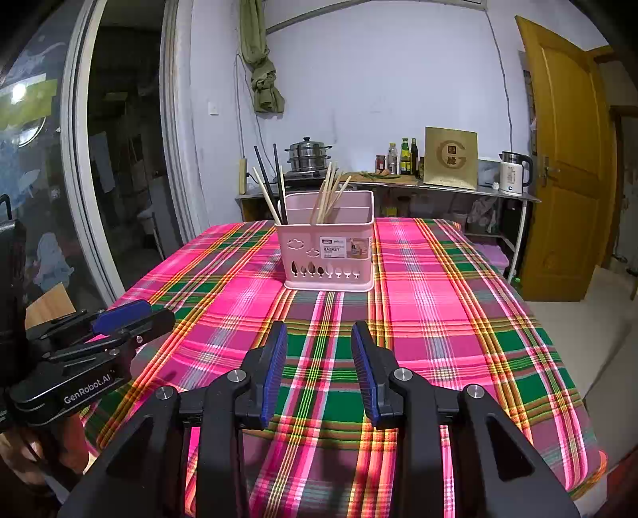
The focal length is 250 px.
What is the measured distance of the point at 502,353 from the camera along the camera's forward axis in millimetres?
220

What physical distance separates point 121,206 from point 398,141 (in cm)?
307.7

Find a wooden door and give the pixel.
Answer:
[566, 159]

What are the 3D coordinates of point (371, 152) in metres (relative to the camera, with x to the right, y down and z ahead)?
(0.378, -0.797, 1.549)

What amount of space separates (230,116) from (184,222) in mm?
728

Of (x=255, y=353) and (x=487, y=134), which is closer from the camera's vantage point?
(x=255, y=353)

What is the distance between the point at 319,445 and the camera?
170mm

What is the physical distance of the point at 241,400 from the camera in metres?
0.069

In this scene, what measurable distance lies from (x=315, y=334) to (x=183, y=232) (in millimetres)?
1376

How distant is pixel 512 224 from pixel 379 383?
1.715 meters

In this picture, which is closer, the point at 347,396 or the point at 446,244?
the point at 347,396

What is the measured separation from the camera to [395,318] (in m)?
0.310

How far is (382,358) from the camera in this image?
88 mm

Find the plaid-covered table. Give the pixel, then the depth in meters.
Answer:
(431, 303), 0.328 meters

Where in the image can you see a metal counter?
[499, 191]

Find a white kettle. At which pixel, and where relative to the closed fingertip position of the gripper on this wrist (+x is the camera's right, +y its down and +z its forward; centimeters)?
(514,171), offset (103.6, -53.8, 77.2)

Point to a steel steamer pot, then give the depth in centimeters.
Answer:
(309, 155), 139.3 centimeters

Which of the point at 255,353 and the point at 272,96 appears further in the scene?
the point at 272,96

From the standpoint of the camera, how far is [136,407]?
0.189 metres

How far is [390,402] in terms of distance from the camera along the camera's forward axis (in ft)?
0.222

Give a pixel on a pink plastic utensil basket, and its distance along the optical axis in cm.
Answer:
(329, 247), 35.8 cm

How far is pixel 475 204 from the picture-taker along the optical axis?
126.1 cm

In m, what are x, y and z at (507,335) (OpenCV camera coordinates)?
(0.247, 0.089, 0.240)
